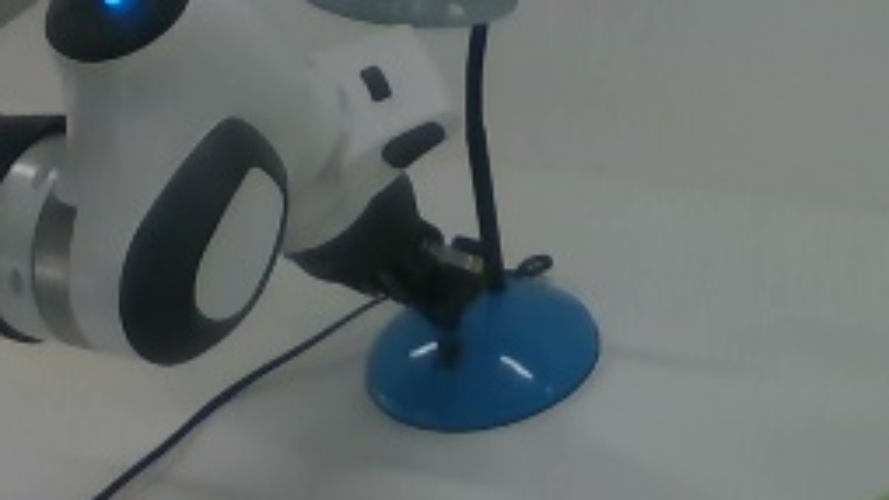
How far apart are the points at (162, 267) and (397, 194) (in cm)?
19.7
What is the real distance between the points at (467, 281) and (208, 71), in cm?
24.0
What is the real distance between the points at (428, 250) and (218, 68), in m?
0.22
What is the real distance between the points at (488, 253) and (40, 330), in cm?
26.3
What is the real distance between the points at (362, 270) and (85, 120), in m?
0.21
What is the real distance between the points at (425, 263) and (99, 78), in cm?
25.3
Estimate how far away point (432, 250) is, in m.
1.11
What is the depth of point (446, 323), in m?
1.21
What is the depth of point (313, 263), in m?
1.08
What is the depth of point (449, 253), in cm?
111.7
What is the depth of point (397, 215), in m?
1.08
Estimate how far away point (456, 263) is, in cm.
111.6
